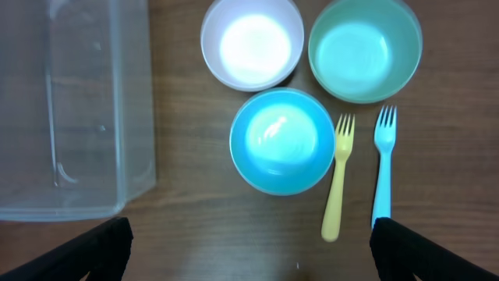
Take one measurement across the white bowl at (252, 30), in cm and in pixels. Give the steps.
Actual size ≈ 11.8 cm
Edges: (201, 45), (302, 45)
Size in the image = 302 − 201 = 101 px
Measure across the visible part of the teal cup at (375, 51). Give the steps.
Actual size ≈ 11.8 cm
Edges: (309, 51), (421, 51)
Size in the image = 421 − 309 = 112 px
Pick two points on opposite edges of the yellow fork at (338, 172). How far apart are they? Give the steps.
Actual size ≈ 15.8 cm
Edges: (329, 241), (346, 119)
Size in the image = √((346 − 329)² + (241 − 119)²) = 123 px
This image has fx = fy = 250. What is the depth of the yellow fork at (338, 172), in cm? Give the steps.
Distance = focal length × actual size / size in the image = 250 × 15.8 / 123 = 32.1 cm
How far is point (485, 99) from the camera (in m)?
0.303
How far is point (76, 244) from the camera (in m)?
0.070
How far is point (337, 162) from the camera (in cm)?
31.9
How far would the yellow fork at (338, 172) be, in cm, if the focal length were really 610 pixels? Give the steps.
Distance = focal length × actual size / size in the image = 610 × 15.8 / 123 = 78.4 cm
